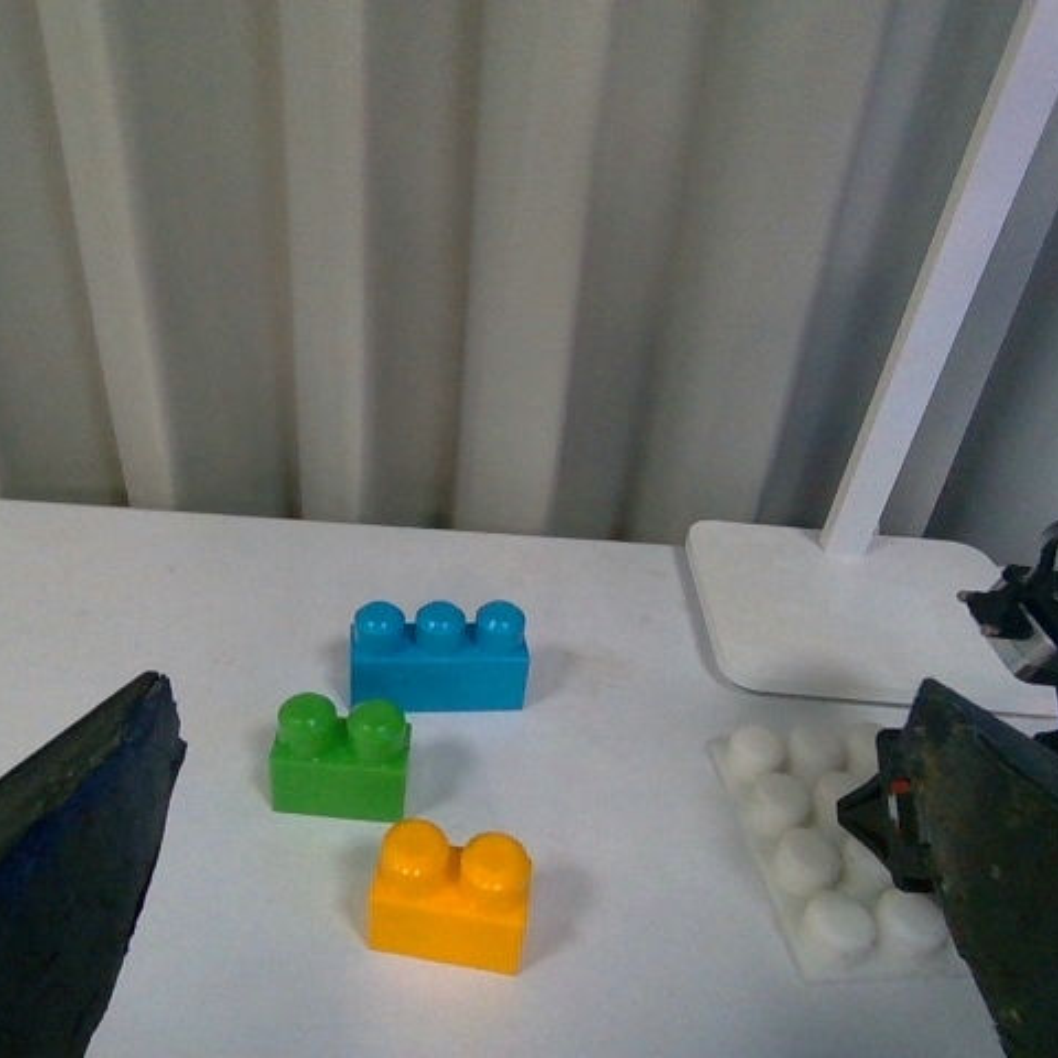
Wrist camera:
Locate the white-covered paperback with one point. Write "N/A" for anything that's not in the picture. N/A
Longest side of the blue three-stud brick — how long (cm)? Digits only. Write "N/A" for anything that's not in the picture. 10
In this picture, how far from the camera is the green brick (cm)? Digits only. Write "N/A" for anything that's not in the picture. 41
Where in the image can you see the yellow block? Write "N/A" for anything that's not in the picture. (455, 891)
